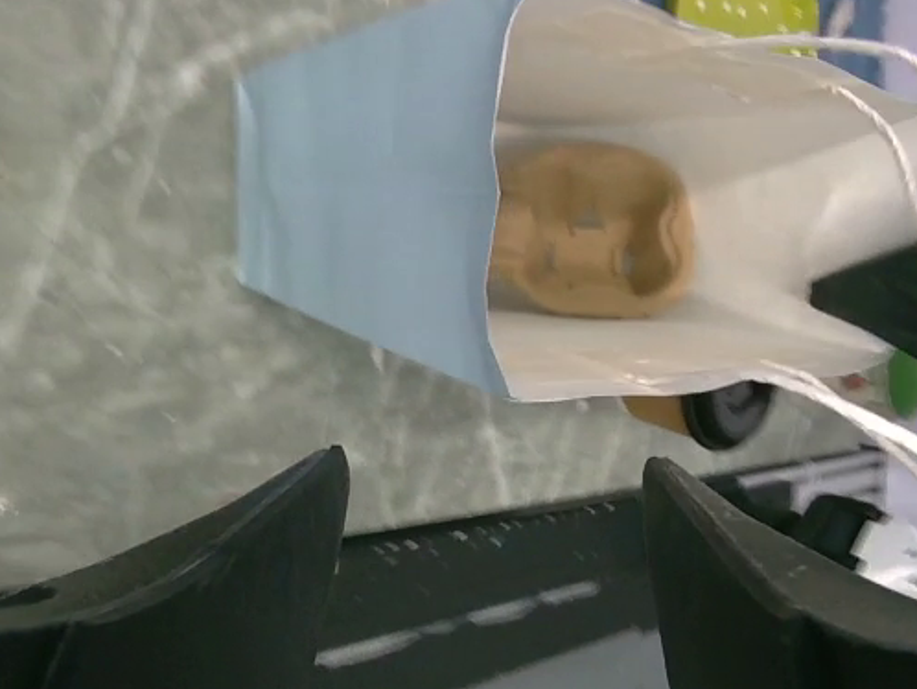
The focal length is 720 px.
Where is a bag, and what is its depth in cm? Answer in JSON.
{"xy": [789, 207], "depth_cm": 32.9}
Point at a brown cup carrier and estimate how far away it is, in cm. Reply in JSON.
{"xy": [591, 238], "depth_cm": 38.5}
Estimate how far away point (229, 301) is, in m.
0.40
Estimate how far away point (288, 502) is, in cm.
11.3
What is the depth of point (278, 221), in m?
0.35
